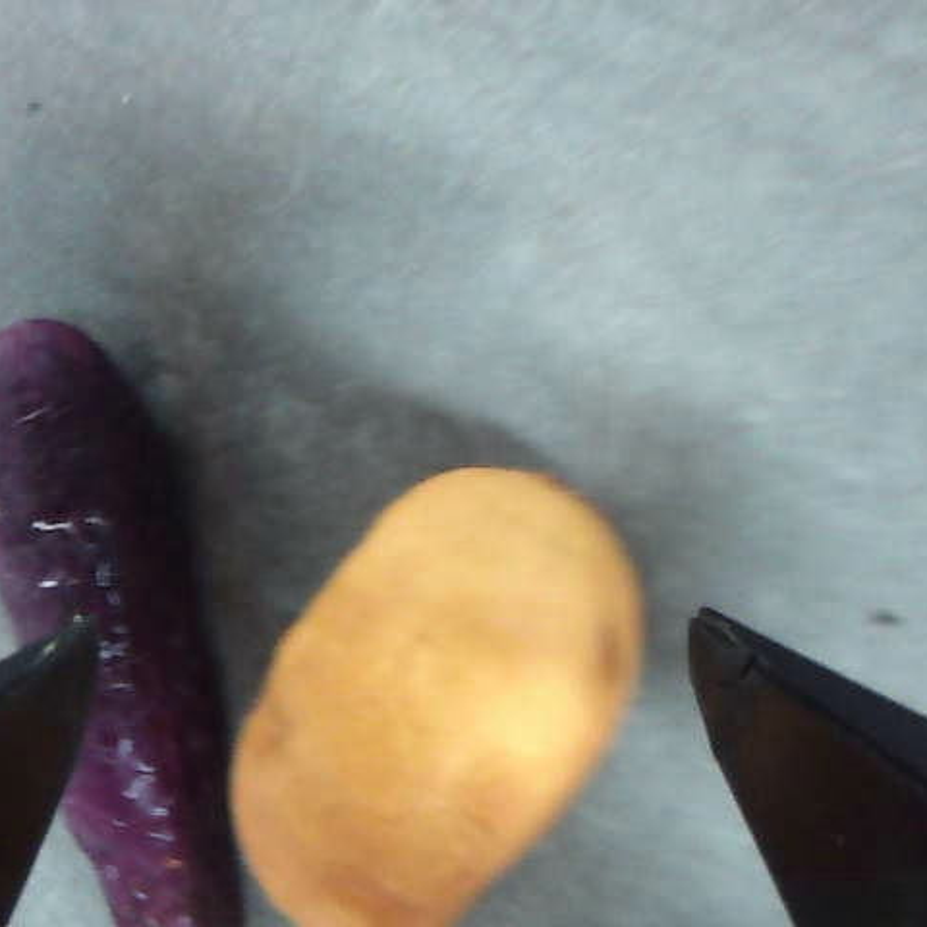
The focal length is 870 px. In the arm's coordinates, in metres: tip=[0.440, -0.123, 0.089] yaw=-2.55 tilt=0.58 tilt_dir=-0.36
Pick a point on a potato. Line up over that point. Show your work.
Potato: pixel (441, 698)
Where the gripper would land: (429, 634)
Error right in the image ≈ 0.002 m
Error up in the image ≈ -0.011 m
Image right, in the arm's axes = (cos(yaw), sin(yaw)) = (cos(-2.55), sin(-2.55)) = (-0.830, -0.558)
Image up, in the arm's axes = (-sin(yaw), cos(yaw)) = (0.558, -0.830)
Move = error right × image right + error up × image up = 0.002 × (-0.830, -0.558) + (-0.011) × (0.558, -0.830) = (-0.008, 0.008) m
New position = tip + move = (0.440, -0.123) + (-0.008, 0.008) = (0.432, -0.115) m
Length of the move = √((-0.008)² + 0.008²) = 0.011 m
Lined up already (within 0.02 m)? 0.011 < 0.02, so yes
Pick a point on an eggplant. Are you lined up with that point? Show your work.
Eggplant: pixel (95, 582)
Where the gripper would land: (429, 634)
Error right in the image ≈ -0.084 m
Error up in the image ≈ 0.007 m
Image right, in the arm's axes = (cos(yaw), sin(yaw)) = (cos(-2.55), sin(-2.55)) = (-0.830, -0.558)
Image up, in the arm's axes = (-sin(yaw), cos(yaw)) = (0.558, -0.830)
Move = error right × image right + error up × image up = -0.084 × (-0.830, -0.558) + 0.007 × (0.558, -0.830) = (0.074, 0.041) m
New position = tip + move = (0.440, -0.123) + (0.074, 0.041) = (0.514, -0.082) m
Length of the move = √(0.074² + 0.041²) = 0.085 m
Lined up (within 0.02 m)? 0.085 ≥ 0.02, so no
